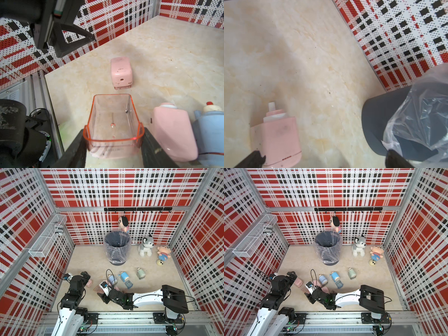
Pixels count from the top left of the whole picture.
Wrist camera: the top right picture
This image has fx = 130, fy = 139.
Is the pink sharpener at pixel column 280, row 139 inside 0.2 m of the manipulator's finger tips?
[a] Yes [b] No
[a]
